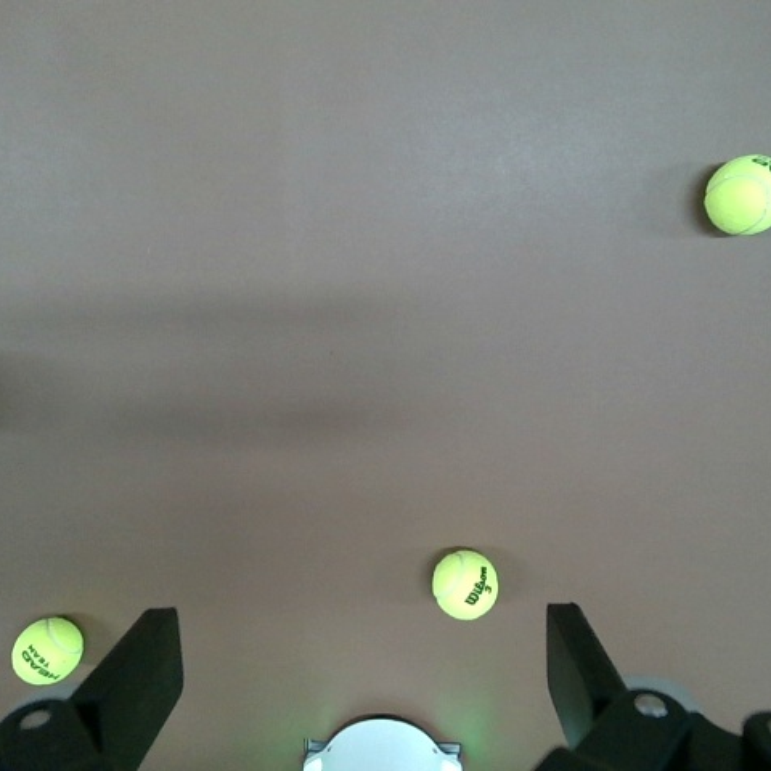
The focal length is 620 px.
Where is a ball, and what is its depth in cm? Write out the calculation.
Pixel: (749, 191)
Edges: (747, 156), (747, 233)
Span in pixels = 233 - 156 = 77 px
Real span ~ 6.4 cm
Depth = focal length * real span / span in pixels = 620 * 6.4 / 77 = 51.5 cm
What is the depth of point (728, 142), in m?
0.556
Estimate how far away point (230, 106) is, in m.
0.558
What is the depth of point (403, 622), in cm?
69.9
